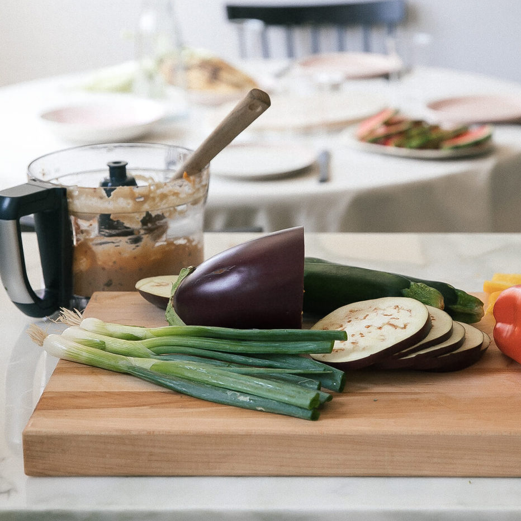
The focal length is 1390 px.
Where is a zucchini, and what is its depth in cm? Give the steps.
Location: (379, 285)
Endpoints: (305, 281), (481, 303)
Size in the image = sqrt((481 - 305)**2 + (303 - 281)**2) = 177 px
Actual size ~ 15.9 cm
Depth = focal length * actual size / size in the image = 1390 * 15.9 / 177 = 124.9 cm
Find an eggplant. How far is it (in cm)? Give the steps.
Location: (246, 286)
Endpoints: (166, 313), (303, 264)
Size in the image = sqrt((303 - 166)**2 + (313 - 264)**2) = 145 px
Actual size ~ 12.3 cm
Depth = focal length * actual size / size in the image = 1390 * 12.3 / 145 = 117.9 cm
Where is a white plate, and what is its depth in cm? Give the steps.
Location: (311, 110)
Endpoints: (208, 122), (385, 103)
Size in the image = sqrt((385 - 208)**2 + (122 - 103)**2) = 178 px
Actual size ~ 33.1 cm
Depth = focal length * actual size / size in the image = 1390 * 33.1 / 178 = 258.5 cm
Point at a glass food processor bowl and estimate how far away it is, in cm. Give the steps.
Location: (126, 213)
Endpoints: (41, 157), (200, 261)
Size in the image = sqrt((200 - 41)**2 + (261 - 157)**2) = 190 px
Actual size ~ 18.3 cm
Depth = focal length * actual size / size in the image = 1390 * 18.3 / 190 = 133.9 cm
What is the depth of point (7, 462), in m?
1.123
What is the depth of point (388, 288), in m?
1.232
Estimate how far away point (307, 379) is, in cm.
112.3
